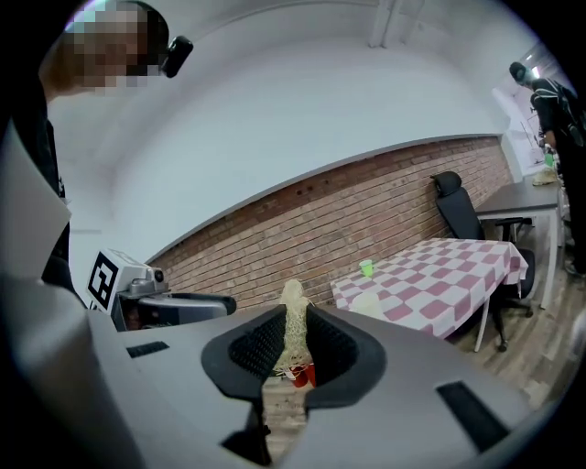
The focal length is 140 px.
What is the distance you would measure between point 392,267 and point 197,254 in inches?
56.38

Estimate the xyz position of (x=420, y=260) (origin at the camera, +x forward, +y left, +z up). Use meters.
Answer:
(0.593, -0.673, -0.128)

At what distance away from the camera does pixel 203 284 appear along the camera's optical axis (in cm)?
103.3

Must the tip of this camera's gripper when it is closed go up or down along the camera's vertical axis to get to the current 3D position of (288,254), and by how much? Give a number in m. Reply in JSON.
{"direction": "down", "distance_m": 0.065}

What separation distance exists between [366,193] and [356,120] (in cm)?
50.8

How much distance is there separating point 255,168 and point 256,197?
18.4cm

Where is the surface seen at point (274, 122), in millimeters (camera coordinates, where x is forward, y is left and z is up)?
(763, 141, 760)

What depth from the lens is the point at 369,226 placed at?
2.829 feet

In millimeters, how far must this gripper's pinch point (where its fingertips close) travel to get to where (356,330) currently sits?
59

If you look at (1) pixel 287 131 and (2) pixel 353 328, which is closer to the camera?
(2) pixel 353 328

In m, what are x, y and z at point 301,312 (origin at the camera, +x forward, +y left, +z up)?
(0.107, -0.005, -0.063)

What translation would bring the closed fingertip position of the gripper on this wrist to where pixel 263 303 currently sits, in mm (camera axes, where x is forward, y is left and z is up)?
(852, 233, -443)

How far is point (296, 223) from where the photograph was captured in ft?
3.019

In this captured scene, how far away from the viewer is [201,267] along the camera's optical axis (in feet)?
3.380

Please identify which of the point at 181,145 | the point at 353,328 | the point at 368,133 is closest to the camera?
the point at 353,328

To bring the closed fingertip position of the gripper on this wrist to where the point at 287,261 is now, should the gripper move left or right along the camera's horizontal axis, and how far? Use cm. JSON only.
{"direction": "left", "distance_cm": 4.4}

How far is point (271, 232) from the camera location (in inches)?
37.12

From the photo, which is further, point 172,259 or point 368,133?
point 172,259

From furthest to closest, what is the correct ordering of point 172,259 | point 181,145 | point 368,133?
1. point 172,259
2. point 181,145
3. point 368,133

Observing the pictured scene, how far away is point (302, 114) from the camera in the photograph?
29.43 inches

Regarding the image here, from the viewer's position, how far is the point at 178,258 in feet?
3.511

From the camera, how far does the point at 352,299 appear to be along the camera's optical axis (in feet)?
1.917

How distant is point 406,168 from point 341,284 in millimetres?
979

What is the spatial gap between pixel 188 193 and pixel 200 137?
1.455 feet

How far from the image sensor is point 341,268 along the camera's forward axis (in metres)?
0.886

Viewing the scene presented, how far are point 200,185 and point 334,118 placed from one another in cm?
101.3

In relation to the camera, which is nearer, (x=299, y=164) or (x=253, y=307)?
(x=299, y=164)
